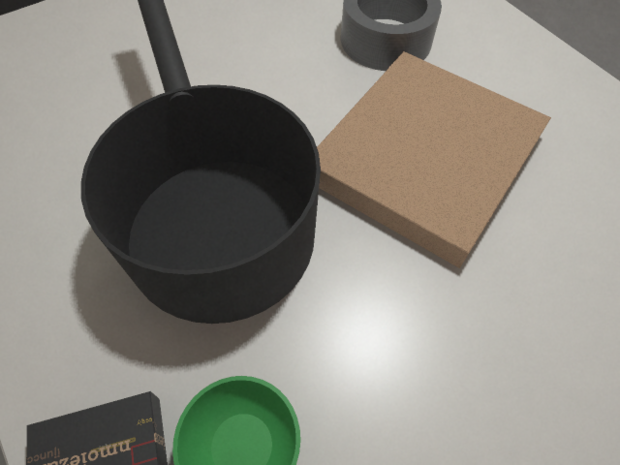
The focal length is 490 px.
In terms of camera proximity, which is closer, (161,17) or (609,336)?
(609,336)

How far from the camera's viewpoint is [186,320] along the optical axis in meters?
0.392

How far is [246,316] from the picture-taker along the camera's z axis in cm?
38.9

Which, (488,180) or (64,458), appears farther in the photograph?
(488,180)

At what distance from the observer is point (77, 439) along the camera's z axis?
0.322m

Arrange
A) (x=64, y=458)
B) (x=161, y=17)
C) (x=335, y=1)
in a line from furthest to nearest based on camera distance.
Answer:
(x=335, y=1) → (x=161, y=17) → (x=64, y=458)

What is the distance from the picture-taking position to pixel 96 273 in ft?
1.353

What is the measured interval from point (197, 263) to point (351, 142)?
6.95 inches

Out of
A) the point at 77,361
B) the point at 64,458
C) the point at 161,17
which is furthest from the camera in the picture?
the point at 161,17

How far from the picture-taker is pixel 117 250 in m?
0.316

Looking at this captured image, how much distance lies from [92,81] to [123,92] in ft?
0.131

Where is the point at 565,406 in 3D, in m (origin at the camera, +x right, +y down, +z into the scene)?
(0.188, 0.128, 0.361)

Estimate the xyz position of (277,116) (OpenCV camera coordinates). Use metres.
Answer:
(-0.026, -0.094, 0.396)

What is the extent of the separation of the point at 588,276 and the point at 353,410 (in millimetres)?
232

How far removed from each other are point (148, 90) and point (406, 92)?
272mm

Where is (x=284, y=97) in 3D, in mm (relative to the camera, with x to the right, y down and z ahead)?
(-27, -144, 521)

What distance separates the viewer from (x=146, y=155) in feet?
1.374

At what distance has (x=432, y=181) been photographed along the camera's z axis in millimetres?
430

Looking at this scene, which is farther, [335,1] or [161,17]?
[335,1]

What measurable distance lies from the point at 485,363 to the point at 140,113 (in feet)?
1.091

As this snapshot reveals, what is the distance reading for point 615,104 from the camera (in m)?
0.520

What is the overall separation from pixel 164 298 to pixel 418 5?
428 millimetres

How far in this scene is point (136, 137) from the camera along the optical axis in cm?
39.7
